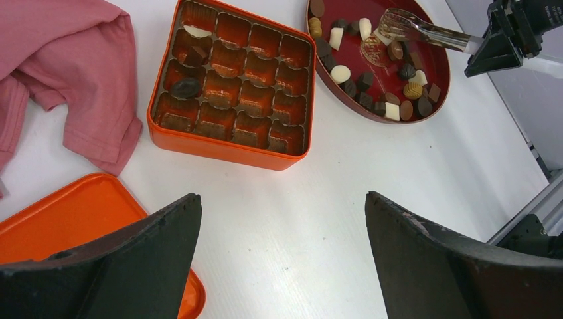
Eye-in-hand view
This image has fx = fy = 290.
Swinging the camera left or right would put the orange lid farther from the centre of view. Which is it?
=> Right.
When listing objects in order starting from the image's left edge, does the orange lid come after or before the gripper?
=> Before.
